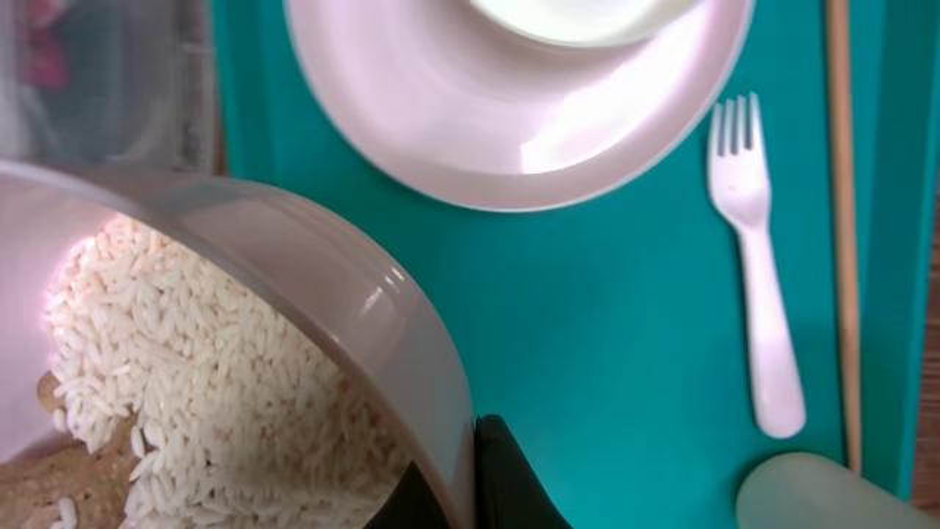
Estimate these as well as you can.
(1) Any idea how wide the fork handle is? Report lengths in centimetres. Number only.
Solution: 1.8
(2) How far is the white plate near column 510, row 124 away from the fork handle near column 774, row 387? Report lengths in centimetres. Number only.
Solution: 17.3
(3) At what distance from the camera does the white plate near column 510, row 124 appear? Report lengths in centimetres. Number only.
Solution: 21.2
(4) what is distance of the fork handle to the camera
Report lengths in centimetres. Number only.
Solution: 22.1
